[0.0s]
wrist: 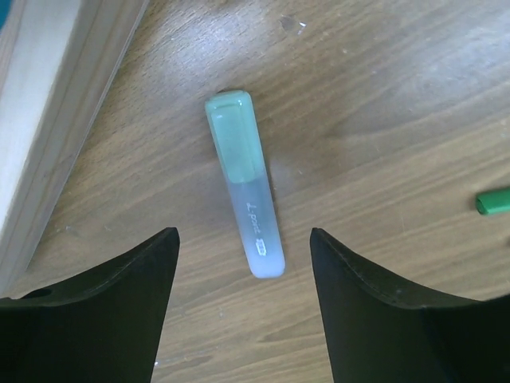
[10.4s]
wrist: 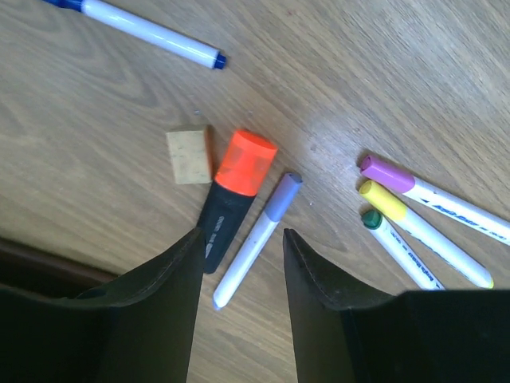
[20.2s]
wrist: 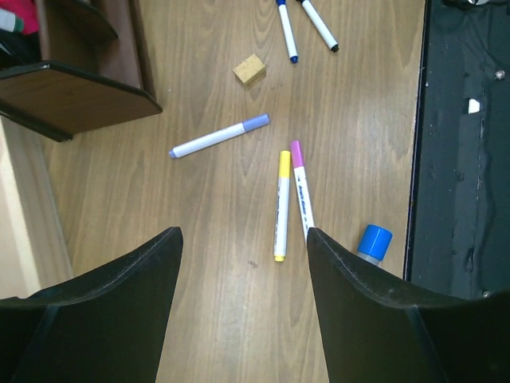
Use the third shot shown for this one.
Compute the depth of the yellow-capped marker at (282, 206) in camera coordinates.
346 millimetres.
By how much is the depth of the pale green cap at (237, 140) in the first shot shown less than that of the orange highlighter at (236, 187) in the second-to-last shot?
27 millimetres.
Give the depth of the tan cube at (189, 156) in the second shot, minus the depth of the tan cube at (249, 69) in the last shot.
-183 millimetres.
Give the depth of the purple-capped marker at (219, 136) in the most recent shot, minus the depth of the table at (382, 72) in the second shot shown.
200 millimetres.
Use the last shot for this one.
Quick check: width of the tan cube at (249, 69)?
35 millimetres.
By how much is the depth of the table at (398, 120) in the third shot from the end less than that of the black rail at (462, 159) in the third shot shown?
179 millimetres.
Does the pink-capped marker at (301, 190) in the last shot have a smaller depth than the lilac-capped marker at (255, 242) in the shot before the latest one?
No.
